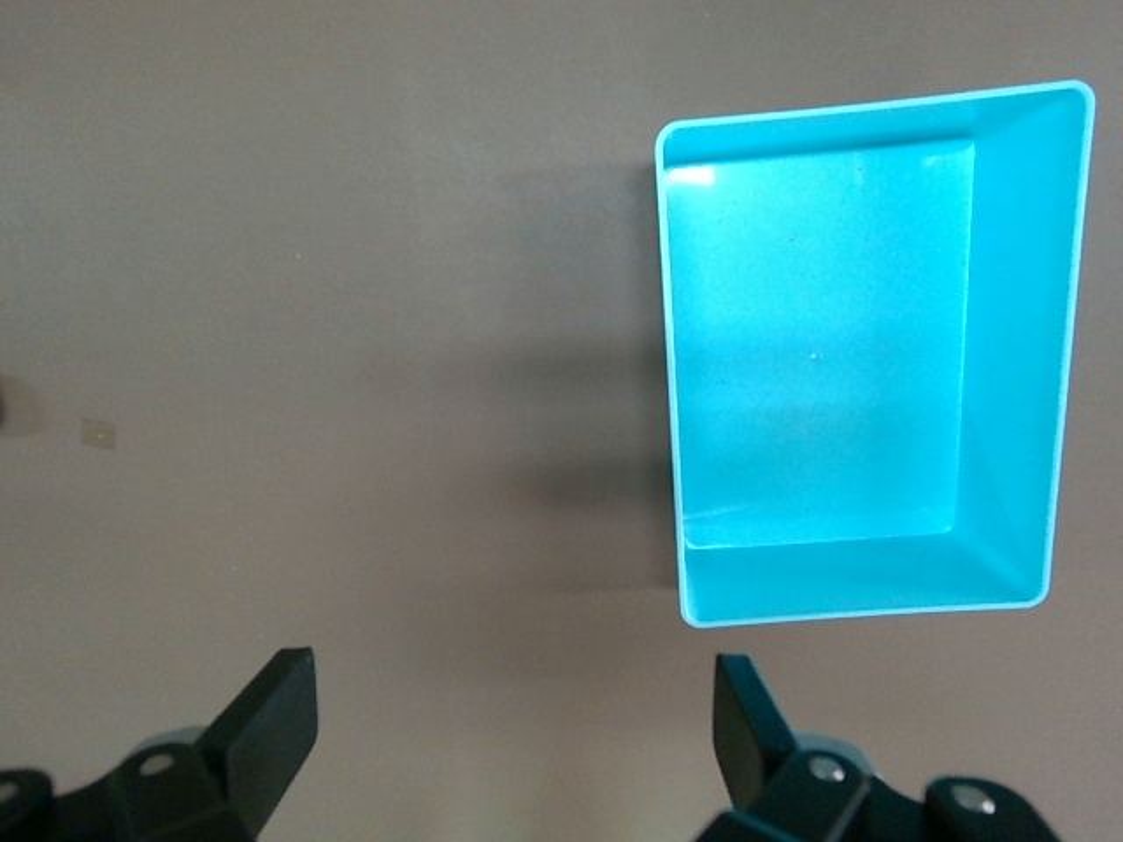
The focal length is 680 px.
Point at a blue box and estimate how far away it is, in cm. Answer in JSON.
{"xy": [871, 262], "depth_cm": 49.0}
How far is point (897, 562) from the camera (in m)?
0.504
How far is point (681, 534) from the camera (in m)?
0.443
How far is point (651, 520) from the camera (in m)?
0.546
